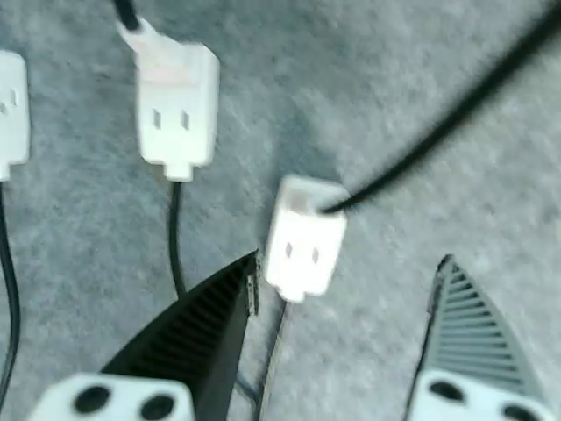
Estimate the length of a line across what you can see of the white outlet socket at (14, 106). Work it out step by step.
Real size ≈ 6.5 cm
Endpoints: (14, 53), (14, 163)
Apparent size = 163 - 53 = 110 px
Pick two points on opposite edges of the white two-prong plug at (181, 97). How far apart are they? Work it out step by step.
Real size ≈ 4.2 cm
Endpoints: (136, 105), (218, 91)
Apparent size = √((218 - 136)² + (105 - 91)²) = 83 px
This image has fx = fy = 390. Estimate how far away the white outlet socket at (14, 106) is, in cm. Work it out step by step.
Depth = focal length · real size / apparent size = 390 · 6.5 / 110 = 23.0 cm
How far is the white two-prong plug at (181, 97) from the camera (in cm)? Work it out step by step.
Depth = focal length · real size / apparent size = 390 · 4.2 / 83 = 19.7 cm
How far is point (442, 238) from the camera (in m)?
0.193
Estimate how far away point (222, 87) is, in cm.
21.3
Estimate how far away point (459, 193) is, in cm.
18.9
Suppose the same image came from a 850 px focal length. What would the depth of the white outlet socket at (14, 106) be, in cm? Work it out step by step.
Depth = focal length · real size / apparent size = 850 · 6.5 / 110 = 50.2 cm
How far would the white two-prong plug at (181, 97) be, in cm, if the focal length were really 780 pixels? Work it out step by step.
Depth = focal length · real size / apparent size = 780 · 4.2 / 83 = 39.5 cm
